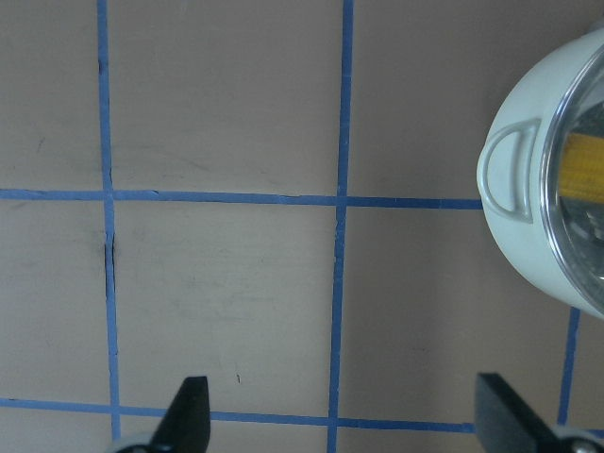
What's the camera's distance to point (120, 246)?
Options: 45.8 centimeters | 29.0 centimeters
45.8 centimeters
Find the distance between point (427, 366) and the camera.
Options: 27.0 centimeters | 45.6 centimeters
45.6 centimeters
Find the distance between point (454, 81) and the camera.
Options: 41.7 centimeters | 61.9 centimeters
41.7 centimeters
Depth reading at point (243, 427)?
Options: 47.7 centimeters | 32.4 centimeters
47.7 centimeters
